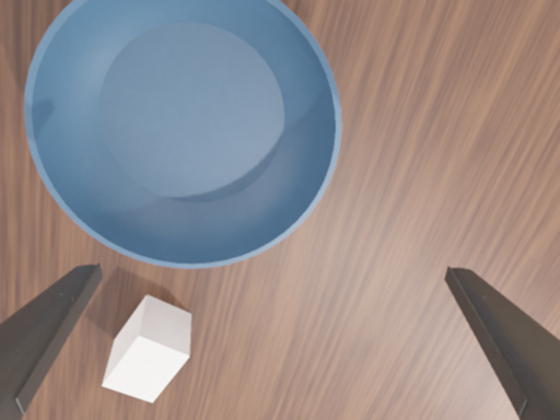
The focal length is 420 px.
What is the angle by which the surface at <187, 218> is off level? about 48 deg
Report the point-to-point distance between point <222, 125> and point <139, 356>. about 102mm
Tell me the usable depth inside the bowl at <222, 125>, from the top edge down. about 25mm
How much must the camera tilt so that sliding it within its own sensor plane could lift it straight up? about 62 deg
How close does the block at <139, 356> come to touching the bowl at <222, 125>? about 40mm
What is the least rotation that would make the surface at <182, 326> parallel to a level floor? about 90 deg
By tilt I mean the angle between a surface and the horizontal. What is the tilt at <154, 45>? about 0 deg
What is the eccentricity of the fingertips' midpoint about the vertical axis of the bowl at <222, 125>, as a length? about 30mm
